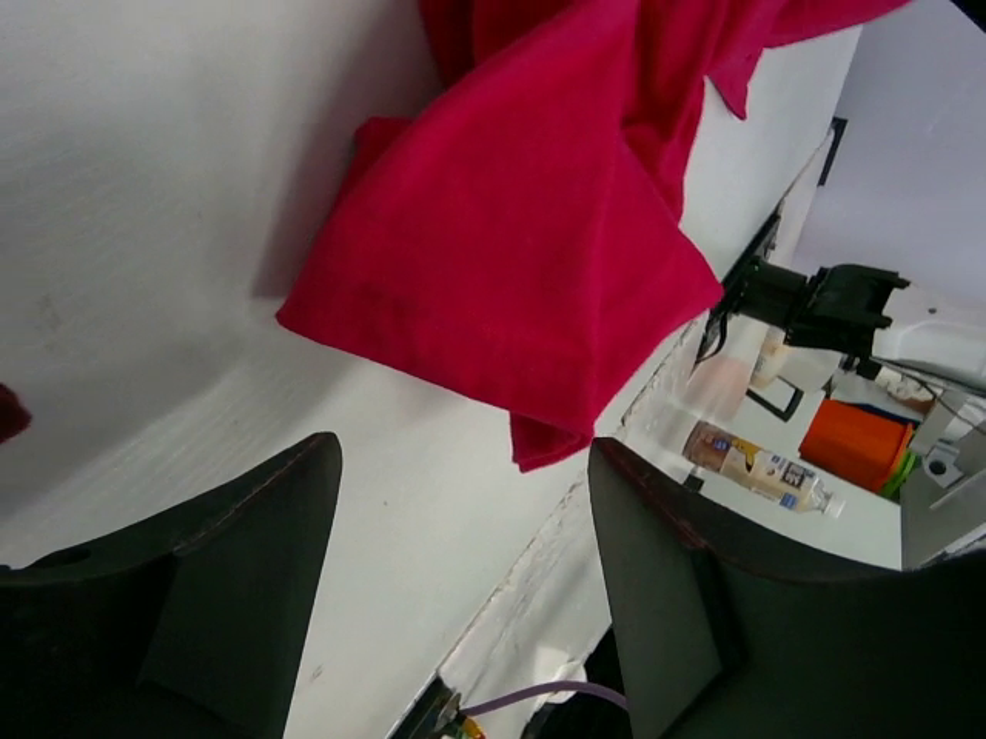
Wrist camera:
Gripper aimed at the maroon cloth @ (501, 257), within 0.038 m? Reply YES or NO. YES
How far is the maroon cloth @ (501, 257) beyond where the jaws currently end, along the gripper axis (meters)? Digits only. 0.045
